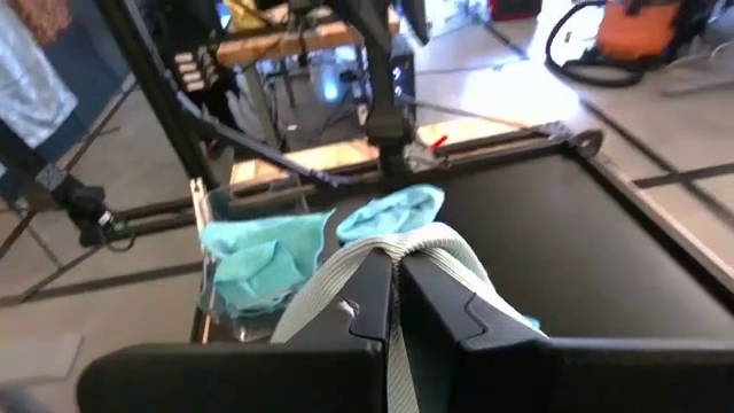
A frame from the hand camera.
**Question:** Tell me how far into the scene the point at (467, 310) sits, measured from the camera.
A. 0.07 m
B. 0.03 m
**Answer:** A

**Question:** Compute the depth of the point at (572, 93) in camera coordinates.
A. 1.50 m
B. 2.52 m
**Answer:** B

**Question:** Work out how far the point at (32, 126) is from the camera's viewpoint.
A. 2.57 m
B. 24.06 m
C. 5.42 m
D. 11.42 m
**Answer:** A

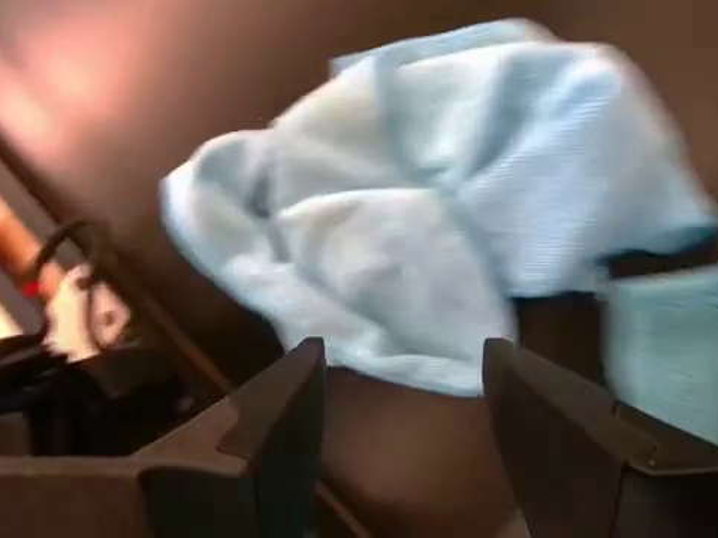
**Question:** Tell me how far into the scene the point at (455, 260) sits, measured from the camera.
A. 0.22 m
B. 0.10 m
C. 0.02 m
D. 0.05 m
**Answer:** A

**Question:** Compute the depth of the point at (281, 63) in camera coordinates.
A. 0.11 m
B. 0.17 m
C. 0.28 m
**Answer:** C

**Question:** Work out how far the point at (126, 452) is from the camera's viewpoint.
A. 0.25 m
B. 0.13 m
C. 0.07 m
**Answer:** A

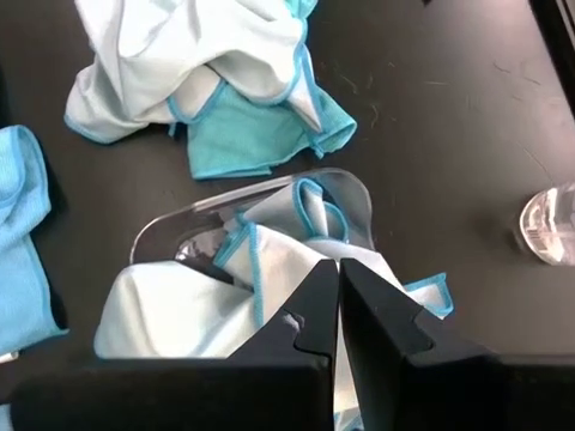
**Question:** Tell me how far into the scene the point at (326, 95) sits, measured from the camera.
A. 0.18 m
B. 0.08 m
C. 0.38 m
D. 0.04 m
**Answer:** C

**Question:** Compute the depth of the point at (410, 161) in camera coordinates.
A. 0.40 m
B. 0.28 m
C. 0.57 m
**Answer:** A

**Question:** Work out how far the point at (342, 212) is from the camera's viewpoint.
A. 0.32 m
B. 0.64 m
C. 0.45 m
D. 0.91 m
**Answer:** A

